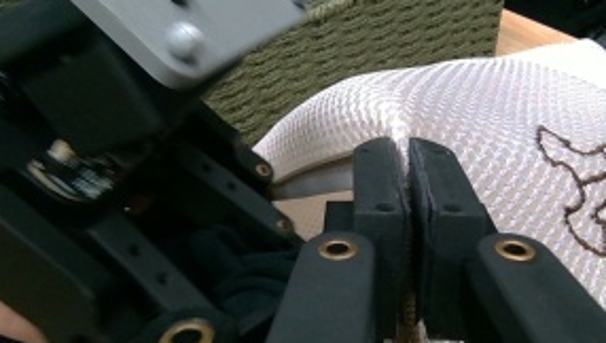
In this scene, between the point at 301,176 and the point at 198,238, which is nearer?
the point at 198,238

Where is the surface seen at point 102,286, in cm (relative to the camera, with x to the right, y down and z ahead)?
(-3.6, 2.1, 8.8)

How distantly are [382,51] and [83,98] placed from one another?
27.6 centimetres

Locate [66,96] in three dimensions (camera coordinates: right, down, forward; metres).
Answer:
(-0.040, -0.013, 0.083)

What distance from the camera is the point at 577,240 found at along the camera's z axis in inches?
6.14

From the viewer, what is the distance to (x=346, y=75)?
32.6 cm

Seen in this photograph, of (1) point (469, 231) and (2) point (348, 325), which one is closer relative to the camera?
(2) point (348, 325)

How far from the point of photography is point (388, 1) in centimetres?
31.0

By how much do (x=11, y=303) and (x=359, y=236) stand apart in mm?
63

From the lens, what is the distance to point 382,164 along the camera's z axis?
120mm

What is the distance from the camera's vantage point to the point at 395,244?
0.100 metres

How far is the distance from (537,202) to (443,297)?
80mm

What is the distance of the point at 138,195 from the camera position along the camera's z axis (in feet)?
0.478

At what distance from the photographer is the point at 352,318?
7.3 cm

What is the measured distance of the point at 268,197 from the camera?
0.174 m

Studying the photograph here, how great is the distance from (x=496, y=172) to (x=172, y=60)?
12.2 centimetres

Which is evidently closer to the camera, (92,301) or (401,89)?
(92,301)
